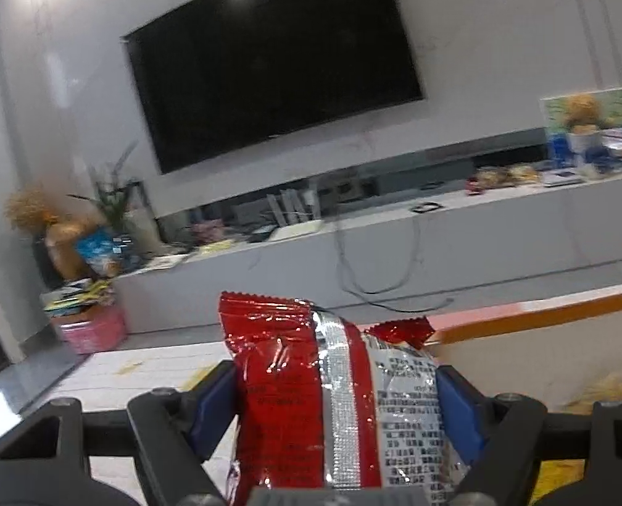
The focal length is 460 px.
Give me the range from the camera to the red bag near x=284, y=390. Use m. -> 0.117 m.
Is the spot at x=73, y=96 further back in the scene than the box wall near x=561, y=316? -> Yep.
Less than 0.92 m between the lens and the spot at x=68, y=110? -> Nope.
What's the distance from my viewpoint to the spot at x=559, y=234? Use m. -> 1.393 m.
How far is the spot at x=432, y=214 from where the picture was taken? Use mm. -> 1510 mm.
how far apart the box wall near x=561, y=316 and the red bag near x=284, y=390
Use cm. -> 27.4 cm.
